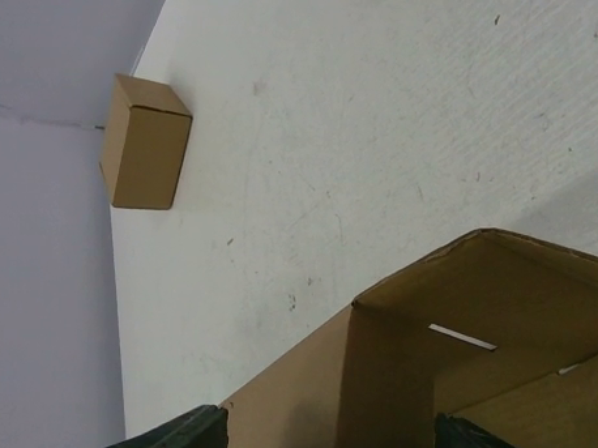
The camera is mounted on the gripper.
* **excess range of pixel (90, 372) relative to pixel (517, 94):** 22 inches.
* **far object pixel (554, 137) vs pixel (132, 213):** Pixel (132, 213).
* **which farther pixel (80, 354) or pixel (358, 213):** Pixel (80, 354).
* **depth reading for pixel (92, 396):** 29 inches.
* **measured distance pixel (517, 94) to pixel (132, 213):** 24 inches.
